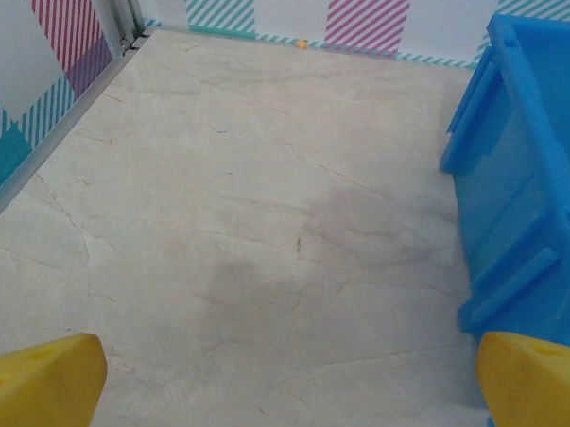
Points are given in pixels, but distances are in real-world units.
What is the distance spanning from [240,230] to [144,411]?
127mm

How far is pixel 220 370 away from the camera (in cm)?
21.3

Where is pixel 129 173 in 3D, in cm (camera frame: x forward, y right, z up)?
(30.2, -12.6, 3.3)

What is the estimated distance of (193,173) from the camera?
30.4cm

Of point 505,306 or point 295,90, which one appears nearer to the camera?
point 505,306

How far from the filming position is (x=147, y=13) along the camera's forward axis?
0.47 meters

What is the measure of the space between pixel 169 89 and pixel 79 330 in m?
0.24

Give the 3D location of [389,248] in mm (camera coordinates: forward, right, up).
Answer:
(264, 75, -25)

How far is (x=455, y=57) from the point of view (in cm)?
43.1

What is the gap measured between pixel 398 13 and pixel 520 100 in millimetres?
271

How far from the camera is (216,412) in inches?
7.86

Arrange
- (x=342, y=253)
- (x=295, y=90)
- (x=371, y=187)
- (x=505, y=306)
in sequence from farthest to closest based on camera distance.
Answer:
(x=295, y=90), (x=371, y=187), (x=342, y=253), (x=505, y=306)

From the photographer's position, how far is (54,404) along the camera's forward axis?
75mm

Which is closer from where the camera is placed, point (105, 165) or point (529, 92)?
point (529, 92)

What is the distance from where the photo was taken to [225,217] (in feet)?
0.91

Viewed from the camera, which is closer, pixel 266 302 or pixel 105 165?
pixel 266 302

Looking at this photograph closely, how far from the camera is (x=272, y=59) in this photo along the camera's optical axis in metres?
0.41

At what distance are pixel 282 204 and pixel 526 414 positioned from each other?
0.730ft

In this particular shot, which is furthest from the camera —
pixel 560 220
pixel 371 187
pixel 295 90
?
pixel 295 90

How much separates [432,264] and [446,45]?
29.4cm

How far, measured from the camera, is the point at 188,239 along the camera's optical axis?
0.871 ft

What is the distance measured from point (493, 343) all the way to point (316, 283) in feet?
0.54

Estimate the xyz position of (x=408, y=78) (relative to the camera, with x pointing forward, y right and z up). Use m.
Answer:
(0.391, 0.131, 0.143)
